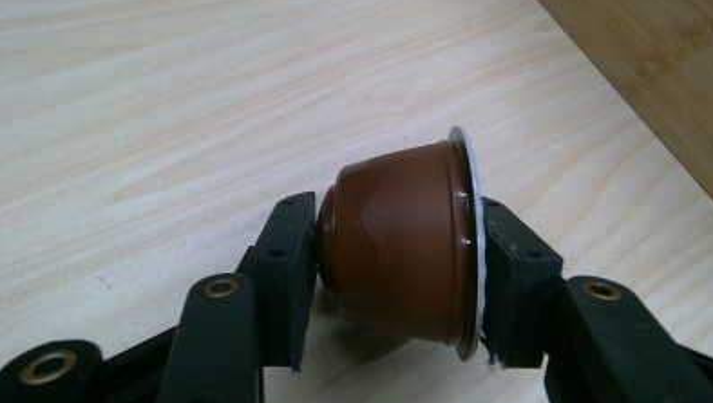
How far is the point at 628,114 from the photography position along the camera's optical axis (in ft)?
0.509

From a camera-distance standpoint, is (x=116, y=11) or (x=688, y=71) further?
(x=116, y=11)

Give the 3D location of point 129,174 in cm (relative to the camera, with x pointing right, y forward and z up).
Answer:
(-7.5, 12.8, 0.9)

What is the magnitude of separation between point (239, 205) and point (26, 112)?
0.084 m

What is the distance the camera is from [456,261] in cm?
7.4

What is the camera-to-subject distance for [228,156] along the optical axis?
13.4cm

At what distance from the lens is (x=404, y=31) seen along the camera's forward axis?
16.5cm

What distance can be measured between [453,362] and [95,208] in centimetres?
11.9

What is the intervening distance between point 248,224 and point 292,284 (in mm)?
57

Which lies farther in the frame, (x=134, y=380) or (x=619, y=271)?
(x=619, y=271)

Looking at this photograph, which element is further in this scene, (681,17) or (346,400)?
(681,17)

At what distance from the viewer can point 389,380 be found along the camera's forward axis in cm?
10.8

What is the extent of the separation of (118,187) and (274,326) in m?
0.086

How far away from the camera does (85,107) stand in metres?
0.138

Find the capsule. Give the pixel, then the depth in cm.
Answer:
[400, 252], 7.6 cm

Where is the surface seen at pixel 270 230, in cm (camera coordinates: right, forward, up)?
(-1.8, 8.3, -0.6)

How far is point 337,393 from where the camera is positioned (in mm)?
105

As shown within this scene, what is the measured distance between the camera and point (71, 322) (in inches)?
4.25
